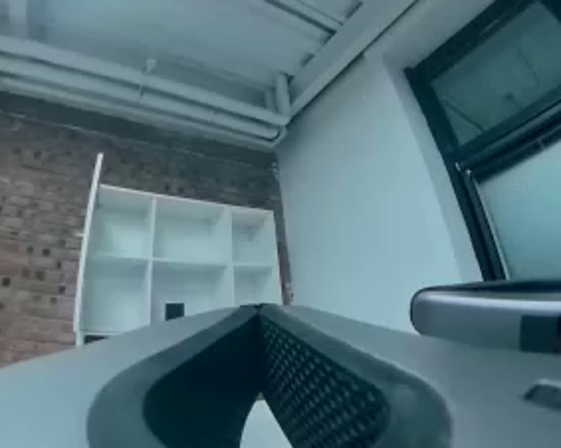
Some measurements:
Prompt: distance the surface at [98, 365] and the surface at [300, 427]
Response: That's roughly 6 cm.

Prompt: Work out how far the surface at [391, 48] is from the camera's viewpoint.
Response: Looks like 148 cm.

Prompt: what is distance of the surface at [512, 84] to the camera
Response: The depth is 127 cm.

Prompt: For the surface at [98, 365] and the surface at [306, 361], whose distance to the camera is larger?
Response: The surface at [306, 361] is more distant.

Prompt: Estimate the true distance between the surface at [512, 84] and the surface at [389, 349].
Response: I'd say 185 cm.

Prompt: Tell me how far into the scene the surface at [389, 349] sits, measured from the camera.
Response: 8 cm, roughly.

